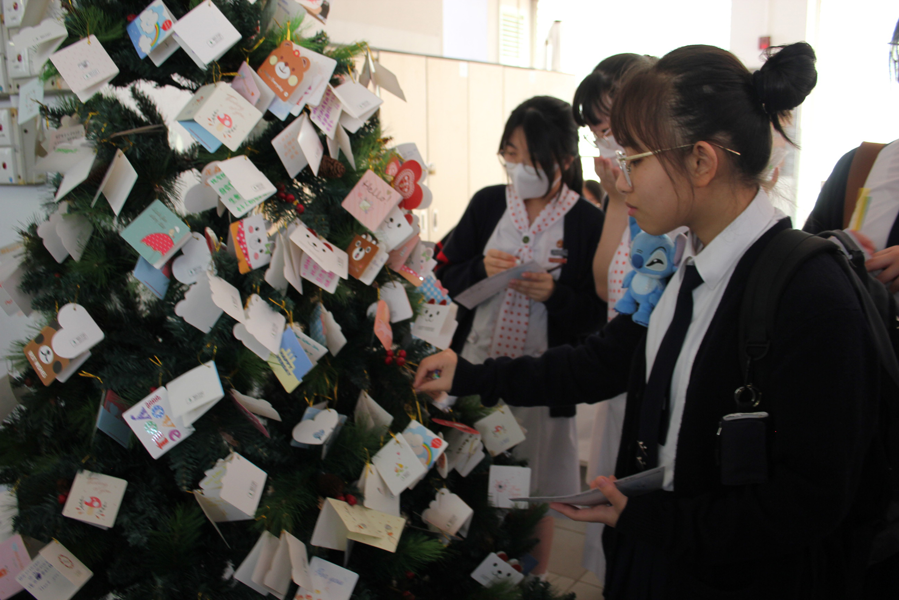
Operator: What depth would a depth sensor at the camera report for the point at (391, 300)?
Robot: About 1.257 metres
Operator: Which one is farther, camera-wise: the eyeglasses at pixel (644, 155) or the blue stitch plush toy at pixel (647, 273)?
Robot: The blue stitch plush toy
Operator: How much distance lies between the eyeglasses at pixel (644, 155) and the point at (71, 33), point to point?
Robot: About 0.816 metres
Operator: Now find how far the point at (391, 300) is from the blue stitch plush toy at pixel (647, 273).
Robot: About 0.425 metres
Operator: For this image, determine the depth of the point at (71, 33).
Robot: About 1.062 metres
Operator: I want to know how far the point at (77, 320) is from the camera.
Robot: About 1.082 metres
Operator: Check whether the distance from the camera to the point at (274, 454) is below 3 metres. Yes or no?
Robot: Yes
